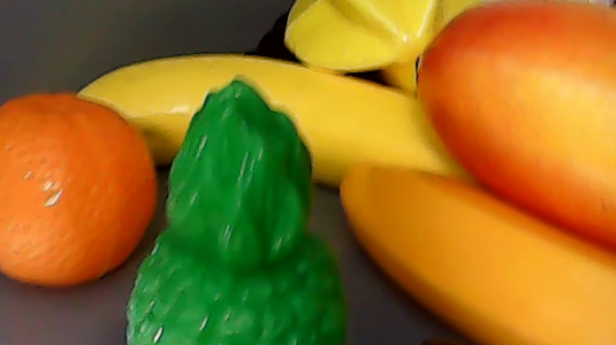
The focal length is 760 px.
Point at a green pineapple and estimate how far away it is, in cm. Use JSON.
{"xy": [237, 315], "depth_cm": 12.0}
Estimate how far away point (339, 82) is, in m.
0.242
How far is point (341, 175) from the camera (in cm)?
22.9
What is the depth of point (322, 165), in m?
0.232
